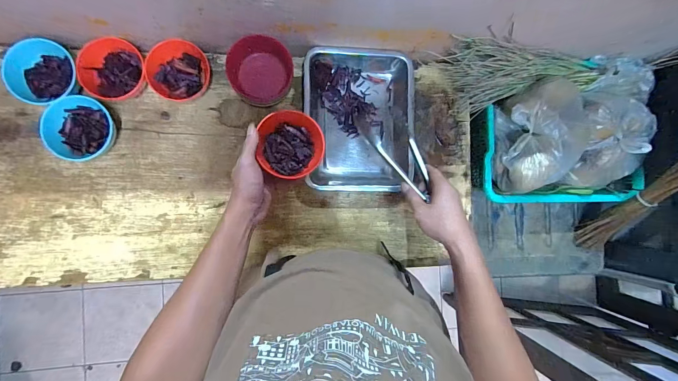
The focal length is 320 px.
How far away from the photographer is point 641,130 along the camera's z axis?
659mm

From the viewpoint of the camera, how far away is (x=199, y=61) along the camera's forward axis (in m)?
0.614

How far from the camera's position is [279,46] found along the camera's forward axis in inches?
22.81

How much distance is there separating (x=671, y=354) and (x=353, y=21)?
1.590m

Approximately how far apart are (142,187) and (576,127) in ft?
2.777

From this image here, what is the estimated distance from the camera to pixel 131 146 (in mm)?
622

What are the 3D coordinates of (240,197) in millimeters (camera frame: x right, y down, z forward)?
(-141, 10, 461)

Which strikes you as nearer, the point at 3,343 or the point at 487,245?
the point at 487,245

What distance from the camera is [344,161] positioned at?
2.253 feet

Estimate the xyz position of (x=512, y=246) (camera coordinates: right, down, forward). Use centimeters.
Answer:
(42.6, 13.8, 79.3)

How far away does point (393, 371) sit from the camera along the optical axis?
0.277 metres

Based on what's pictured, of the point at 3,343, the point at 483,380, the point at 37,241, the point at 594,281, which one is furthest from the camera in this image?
the point at 594,281

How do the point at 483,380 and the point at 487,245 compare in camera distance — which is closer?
the point at 483,380

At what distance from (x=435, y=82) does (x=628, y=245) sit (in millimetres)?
634

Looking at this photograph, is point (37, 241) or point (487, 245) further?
point (487, 245)

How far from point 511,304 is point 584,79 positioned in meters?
0.987

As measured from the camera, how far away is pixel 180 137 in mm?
631

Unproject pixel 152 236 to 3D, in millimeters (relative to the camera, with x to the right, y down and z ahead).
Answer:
(-357, 87, 617)

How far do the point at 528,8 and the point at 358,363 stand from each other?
1.890ft

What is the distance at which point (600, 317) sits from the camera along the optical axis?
1.446 meters

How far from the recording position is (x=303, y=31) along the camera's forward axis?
0.571 meters

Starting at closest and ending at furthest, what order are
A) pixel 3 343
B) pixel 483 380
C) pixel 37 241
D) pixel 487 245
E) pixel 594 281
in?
pixel 483 380
pixel 37 241
pixel 487 245
pixel 3 343
pixel 594 281

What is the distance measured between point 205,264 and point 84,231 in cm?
36.0
